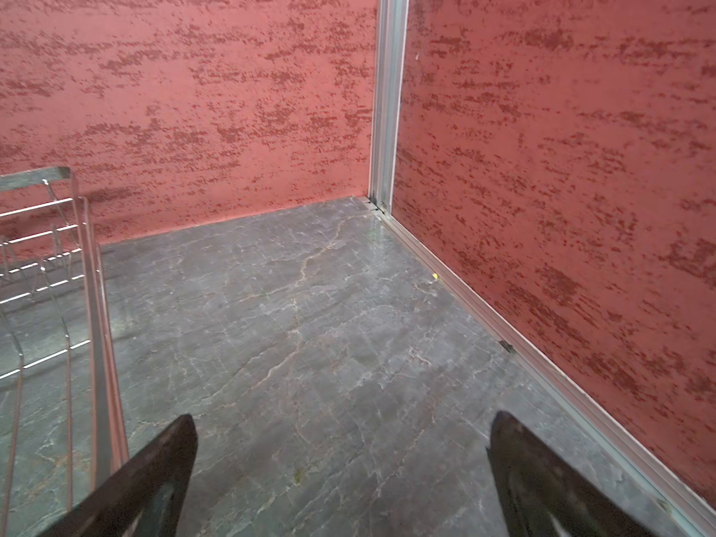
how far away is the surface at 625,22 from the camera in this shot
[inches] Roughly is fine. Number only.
9

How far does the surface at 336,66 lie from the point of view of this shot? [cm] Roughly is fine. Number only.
44

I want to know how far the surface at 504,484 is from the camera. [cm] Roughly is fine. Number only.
9

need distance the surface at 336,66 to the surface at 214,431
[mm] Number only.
461

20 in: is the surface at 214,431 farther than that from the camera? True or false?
false

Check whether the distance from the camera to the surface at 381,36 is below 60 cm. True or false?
true

